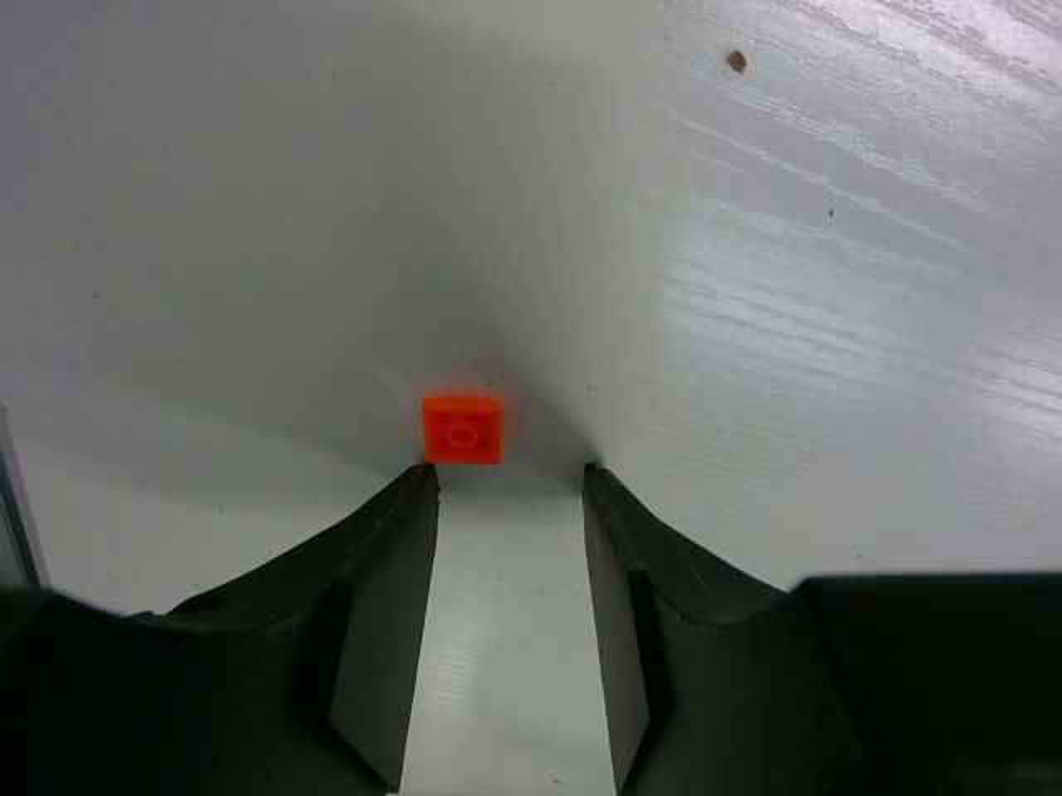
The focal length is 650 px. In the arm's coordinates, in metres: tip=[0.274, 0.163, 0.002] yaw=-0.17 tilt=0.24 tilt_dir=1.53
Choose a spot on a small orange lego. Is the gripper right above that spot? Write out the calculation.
Small orange lego: pixel (462, 423)
Where the gripper would land: (507, 479)
Offset right in the image ≈ -0.009 m
Offset up in the image ≈ 0.021 m
Image right, in the arm's axes = (cos(yaw), sin(yaw)) = (cos(-0.17), sin(-0.17)) = (0.986, -0.169)
Image up, in the arm's axes = (-sin(yaw), cos(yaw)) = (0.169, 0.986)
Move = offset right × image right + offset up × image up = -0.009 × (0.986, -0.169) + 0.021 × (0.169, 0.986) = (-0.005, 0.022) m
Goal = tip + move = (0.274, 0.163) + (-0.005, 0.022) = (0.269, 0.185) m
Length of the move = √((-0.005)² + 0.022²) = 0.023 m
Lined up (within 0.02 m)? 0.023 ≥ 0.02, so no
